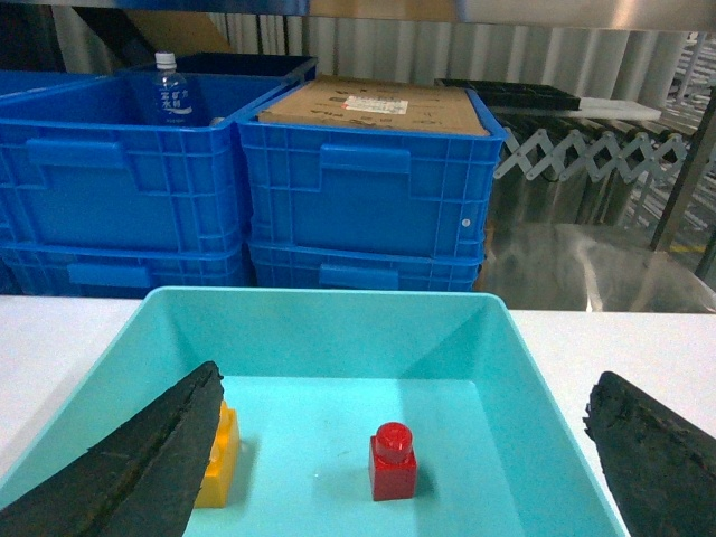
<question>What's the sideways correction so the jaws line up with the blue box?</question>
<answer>Left 4.9 centimetres</answer>
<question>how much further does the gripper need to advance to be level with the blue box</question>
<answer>26.1 centimetres</answer>
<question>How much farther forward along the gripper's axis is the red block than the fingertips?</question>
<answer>13.1 centimetres</answer>
